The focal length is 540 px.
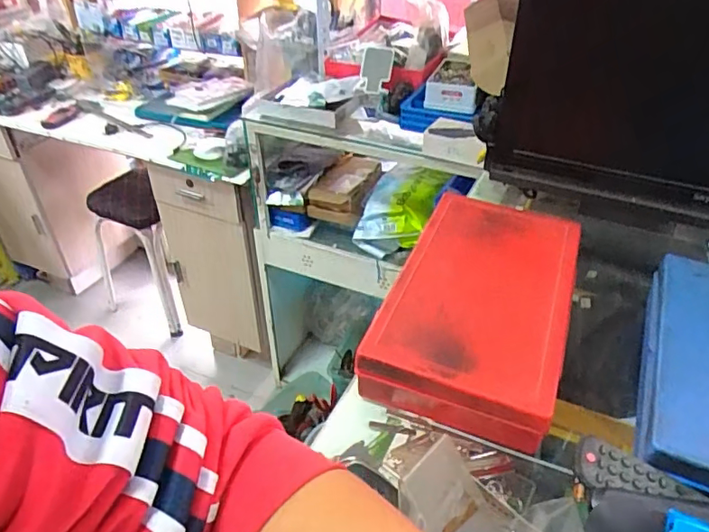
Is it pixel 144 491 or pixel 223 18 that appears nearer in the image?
pixel 144 491

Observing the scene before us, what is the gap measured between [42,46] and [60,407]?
1.636 m

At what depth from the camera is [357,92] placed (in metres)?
1.126

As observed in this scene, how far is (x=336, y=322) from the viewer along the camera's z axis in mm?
1635

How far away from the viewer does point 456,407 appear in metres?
0.490

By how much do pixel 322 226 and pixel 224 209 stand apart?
23.5 cm

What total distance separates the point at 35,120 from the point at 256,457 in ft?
4.430

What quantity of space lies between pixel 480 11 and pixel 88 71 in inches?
41.44

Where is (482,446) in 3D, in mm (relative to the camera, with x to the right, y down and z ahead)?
(118, 168, 499)

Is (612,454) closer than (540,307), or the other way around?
(612,454)

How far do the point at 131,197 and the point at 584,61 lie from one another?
1170 millimetres

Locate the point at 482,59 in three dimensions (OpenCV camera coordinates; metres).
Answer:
(0.250, -0.406, 1.054)

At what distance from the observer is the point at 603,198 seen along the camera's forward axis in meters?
0.740

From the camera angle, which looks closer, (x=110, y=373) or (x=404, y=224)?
(x=110, y=373)

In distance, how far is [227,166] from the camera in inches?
46.07

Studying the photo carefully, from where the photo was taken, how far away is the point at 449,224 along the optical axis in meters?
0.669

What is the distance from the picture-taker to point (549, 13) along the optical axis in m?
0.644

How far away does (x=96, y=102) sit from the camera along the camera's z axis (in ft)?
4.590

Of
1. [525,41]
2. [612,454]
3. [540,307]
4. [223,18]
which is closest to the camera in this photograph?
[612,454]

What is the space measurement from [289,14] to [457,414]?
1.046 m

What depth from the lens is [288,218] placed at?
4.033ft

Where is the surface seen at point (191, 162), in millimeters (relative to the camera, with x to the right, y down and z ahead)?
(-361, -229, 1193)

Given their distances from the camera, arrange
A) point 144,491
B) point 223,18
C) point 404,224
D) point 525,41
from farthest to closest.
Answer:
point 223,18
point 404,224
point 525,41
point 144,491
